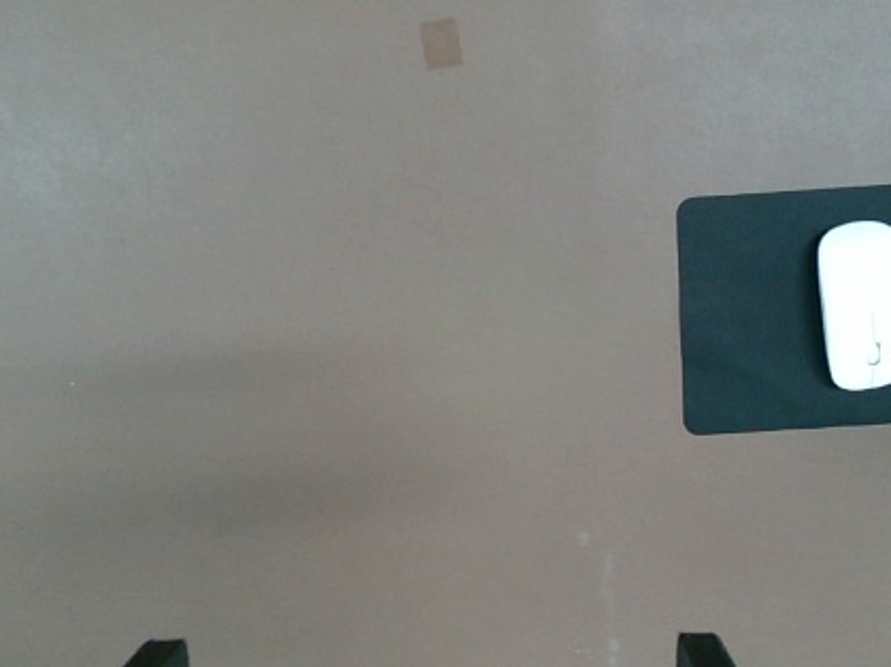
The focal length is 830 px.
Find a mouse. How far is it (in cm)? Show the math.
Location: (862, 255)
Edges: (860, 221), (874, 388)
Size in the image = √((874 − 860)² + (388 − 221)²) = 168 px
Actual size ≈ 11.0 cm
Distance from the camera = focal length × actual size ÷ size in the image = 830 × 11.0 ÷ 168 = 54.3 cm
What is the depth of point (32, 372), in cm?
57.2
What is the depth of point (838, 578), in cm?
58.2
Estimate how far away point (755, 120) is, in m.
0.53
